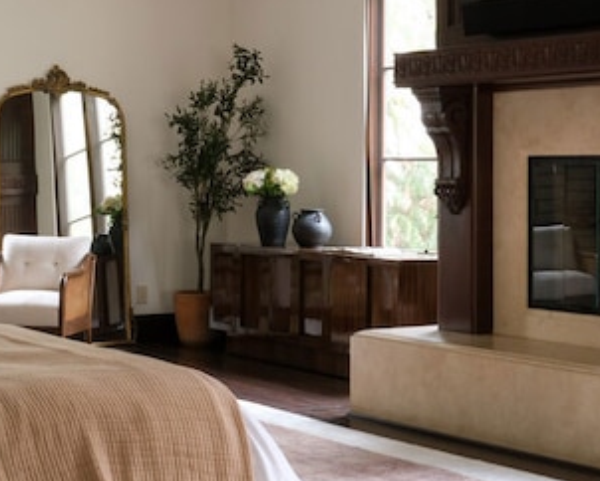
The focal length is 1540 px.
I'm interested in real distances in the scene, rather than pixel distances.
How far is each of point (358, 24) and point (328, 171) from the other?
90 centimetres

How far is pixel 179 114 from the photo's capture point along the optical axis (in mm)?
9919

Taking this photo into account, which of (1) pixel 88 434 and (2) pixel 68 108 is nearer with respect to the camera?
(1) pixel 88 434

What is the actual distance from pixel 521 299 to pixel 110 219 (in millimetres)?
3653

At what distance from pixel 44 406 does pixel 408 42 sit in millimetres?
5328

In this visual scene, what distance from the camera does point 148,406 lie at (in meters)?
3.77

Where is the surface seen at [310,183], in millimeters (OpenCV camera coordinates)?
(66, -343, 9339)

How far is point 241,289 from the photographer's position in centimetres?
927

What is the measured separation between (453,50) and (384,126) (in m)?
2.19

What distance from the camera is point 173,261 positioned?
10037mm

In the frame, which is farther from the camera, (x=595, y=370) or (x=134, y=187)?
(x=134, y=187)

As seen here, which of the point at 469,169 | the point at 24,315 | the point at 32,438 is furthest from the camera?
the point at 24,315

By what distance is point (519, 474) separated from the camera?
5.72m

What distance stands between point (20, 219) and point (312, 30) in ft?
6.91

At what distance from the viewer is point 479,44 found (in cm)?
654

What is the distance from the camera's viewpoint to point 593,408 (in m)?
5.79

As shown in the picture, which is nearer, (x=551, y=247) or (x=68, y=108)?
(x=551, y=247)

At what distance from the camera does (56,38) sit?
9.57 metres

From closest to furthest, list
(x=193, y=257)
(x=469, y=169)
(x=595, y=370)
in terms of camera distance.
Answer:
(x=595, y=370)
(x=469, y=169)
(x=193, y=257)

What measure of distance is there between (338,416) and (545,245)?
1234 mm

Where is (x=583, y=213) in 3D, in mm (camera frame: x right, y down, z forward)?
(1189, -113, 6476)

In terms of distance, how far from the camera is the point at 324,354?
8.43 meters

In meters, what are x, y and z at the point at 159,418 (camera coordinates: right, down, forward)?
(-0.34, 0.43, 3.76)
